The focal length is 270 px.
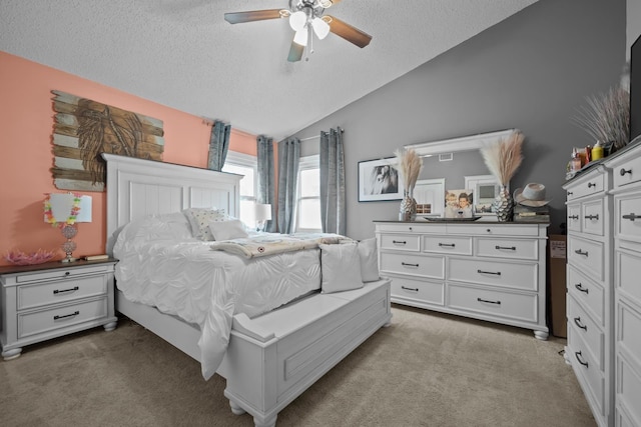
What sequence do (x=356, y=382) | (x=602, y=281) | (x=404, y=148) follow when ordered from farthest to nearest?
(x=404, y=148) → (x=356, y=382) → (x=602, y=281)

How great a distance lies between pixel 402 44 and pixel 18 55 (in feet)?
11.7

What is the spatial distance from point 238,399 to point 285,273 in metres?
0.74

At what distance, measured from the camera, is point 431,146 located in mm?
3307

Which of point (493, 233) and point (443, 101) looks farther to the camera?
point (443, 101)

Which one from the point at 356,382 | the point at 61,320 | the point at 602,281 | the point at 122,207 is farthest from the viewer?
the point at 122,207

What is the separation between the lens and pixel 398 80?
3.63 m

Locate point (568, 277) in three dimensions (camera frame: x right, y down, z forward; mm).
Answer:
(1653, 427, 1809)

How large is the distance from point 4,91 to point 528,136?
477 cm

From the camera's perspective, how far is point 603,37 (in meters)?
2.50

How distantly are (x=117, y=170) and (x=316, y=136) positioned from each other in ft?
8.83

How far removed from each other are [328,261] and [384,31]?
2.46 metres

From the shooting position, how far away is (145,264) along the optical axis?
215 centimetres

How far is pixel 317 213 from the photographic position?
14.7 ft

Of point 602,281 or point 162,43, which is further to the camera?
point 162,43

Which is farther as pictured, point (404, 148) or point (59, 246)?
point (404, 148)

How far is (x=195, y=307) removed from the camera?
5.26 feet

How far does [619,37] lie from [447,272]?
8.55 ft

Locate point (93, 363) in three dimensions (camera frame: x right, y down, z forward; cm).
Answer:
(-157, 104, 188)

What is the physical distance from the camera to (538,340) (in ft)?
7.27

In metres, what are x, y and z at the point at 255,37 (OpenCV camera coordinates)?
(-0.63, -1.73, 2.65)

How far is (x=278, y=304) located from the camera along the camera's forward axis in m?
1.78

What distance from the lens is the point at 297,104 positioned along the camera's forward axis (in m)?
3.86
